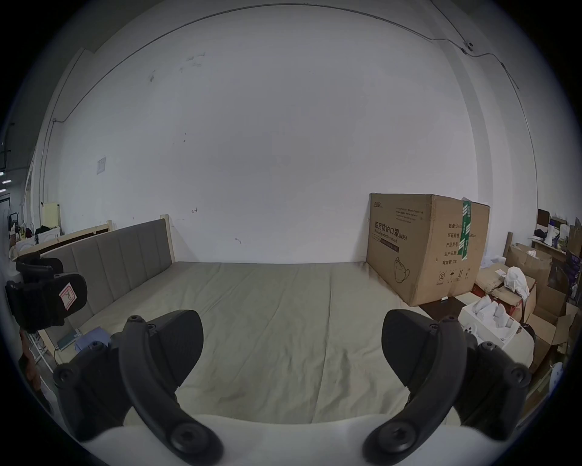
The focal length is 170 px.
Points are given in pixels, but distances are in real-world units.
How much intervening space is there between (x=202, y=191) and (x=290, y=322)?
1.031 metres

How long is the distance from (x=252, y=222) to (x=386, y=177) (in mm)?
1001

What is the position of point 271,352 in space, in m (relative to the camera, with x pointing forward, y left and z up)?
(0.447, 0.060, -0.366)

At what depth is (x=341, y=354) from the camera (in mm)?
426

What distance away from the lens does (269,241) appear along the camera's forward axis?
1.179m

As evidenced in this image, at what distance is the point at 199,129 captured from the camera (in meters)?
1.005

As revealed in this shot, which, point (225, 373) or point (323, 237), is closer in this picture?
point (225, 373)

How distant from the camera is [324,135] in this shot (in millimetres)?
1021

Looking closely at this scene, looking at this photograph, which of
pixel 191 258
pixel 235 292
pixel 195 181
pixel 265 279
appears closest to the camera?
pixel 235 292

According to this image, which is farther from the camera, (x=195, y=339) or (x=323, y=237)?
(x=323, y=237)

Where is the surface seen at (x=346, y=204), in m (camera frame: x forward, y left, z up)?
(1.124, -0.375, 0.197)

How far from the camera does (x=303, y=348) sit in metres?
0.464

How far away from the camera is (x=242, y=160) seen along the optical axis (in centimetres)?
106.4

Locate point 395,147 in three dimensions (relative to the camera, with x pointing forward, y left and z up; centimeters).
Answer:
(100.6, -76.5, 62.5)

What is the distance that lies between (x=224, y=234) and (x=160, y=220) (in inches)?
20.17

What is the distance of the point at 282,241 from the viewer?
3.864 ft

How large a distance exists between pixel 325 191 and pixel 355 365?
98.3 cm

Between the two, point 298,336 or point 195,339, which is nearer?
point 195,339

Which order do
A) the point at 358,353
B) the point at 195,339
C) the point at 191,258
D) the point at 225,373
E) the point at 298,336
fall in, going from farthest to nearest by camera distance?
1. the point at 191,258
2. the point at 298,336
3. the point at 358,353
4. the point at 225,373
5. the point at 195,339

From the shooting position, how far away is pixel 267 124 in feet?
3.310

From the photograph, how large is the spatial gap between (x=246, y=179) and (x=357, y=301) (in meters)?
0.978

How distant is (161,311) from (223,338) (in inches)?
13.87

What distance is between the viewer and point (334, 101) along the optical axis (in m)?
0.957
